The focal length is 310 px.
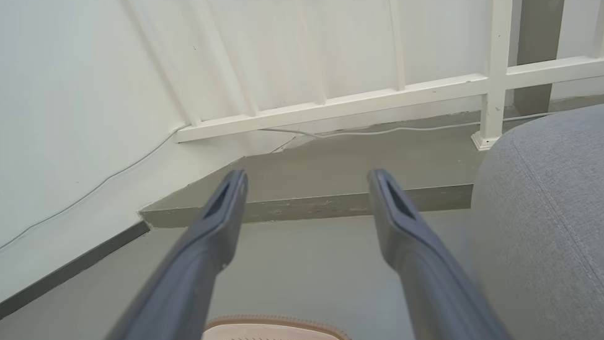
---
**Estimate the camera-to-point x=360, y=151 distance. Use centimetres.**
Looks like 90.3 centimeters.

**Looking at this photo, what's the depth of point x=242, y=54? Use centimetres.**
Roughly 90.8 centimeters.

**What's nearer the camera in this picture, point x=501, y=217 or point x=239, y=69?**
The nearer one is point x=501, y=217.

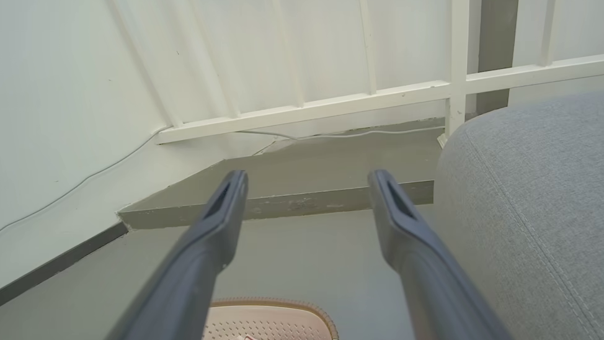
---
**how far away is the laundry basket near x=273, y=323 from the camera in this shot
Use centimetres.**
It's roughly 50.4 centimeters from the lens.

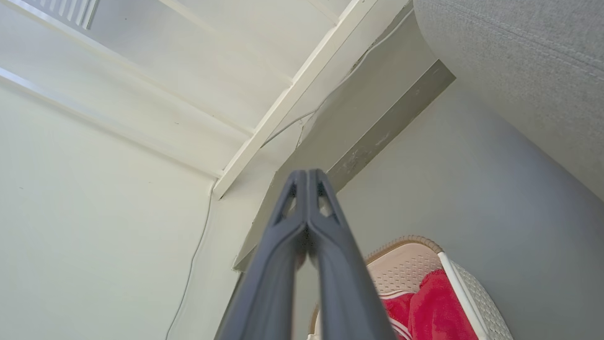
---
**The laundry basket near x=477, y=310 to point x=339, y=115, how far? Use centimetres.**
Looks like 67.5 centimeters.

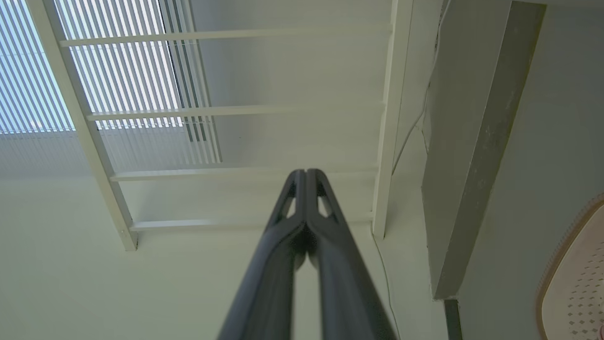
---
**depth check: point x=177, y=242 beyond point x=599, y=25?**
yep

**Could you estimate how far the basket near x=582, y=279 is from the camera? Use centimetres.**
About 42.9 centimeters.

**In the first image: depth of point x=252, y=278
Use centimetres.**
72.1 centimeters from the camera.

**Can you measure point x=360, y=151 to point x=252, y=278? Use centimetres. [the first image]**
Best guess: 46.1 centimeters.

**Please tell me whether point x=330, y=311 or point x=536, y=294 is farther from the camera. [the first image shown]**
Point x=330, y=311, by depth.

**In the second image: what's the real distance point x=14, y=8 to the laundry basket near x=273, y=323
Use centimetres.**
Straight line: 89.3 centimeters.

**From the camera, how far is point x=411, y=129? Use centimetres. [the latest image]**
Estimated at 106.3 centimeters.

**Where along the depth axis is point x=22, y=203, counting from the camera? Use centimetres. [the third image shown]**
Close to 76.8 centimeters.

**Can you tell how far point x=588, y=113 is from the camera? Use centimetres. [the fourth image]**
Its depth is about 49.8 centimeters.

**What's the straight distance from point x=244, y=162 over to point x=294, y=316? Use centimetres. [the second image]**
My estimate is 65.2 centimeters.

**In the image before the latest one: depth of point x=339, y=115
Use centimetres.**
Depth: 92.4 centimeters.

